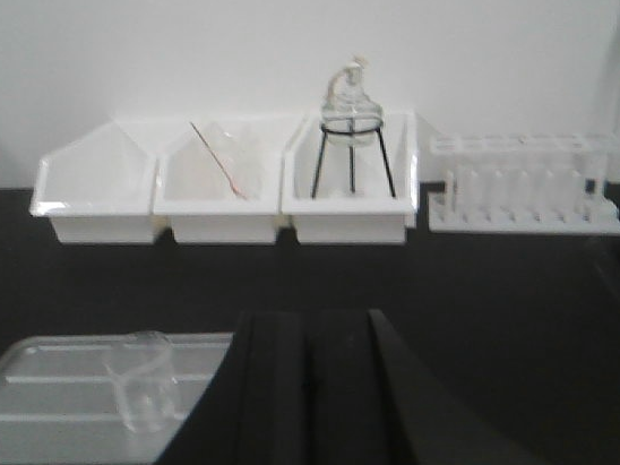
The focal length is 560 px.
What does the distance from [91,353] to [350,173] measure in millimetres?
425

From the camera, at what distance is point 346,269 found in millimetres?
613

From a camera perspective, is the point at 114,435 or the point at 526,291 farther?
the point at 526,291

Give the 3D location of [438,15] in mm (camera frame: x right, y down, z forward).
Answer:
(170, -288, 729)

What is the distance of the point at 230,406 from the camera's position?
0.09 m

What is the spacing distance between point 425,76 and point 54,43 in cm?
54.7

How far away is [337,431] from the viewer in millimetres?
82

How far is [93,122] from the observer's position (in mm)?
873

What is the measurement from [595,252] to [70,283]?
0.57m

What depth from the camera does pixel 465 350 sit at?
477mm

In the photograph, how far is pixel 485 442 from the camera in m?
0.07

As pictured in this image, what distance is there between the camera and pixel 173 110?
0.84 m

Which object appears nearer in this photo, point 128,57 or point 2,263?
point 2,263

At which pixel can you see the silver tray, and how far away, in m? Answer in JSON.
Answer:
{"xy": [27, 404], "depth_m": 0.449}

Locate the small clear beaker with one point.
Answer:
(149, 379)

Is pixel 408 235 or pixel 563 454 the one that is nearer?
pixel 563 454

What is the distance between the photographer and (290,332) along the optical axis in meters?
0.10

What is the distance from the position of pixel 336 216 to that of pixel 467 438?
574 millimetres

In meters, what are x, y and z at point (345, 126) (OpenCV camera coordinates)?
(0.043, -0.130, 0.675)
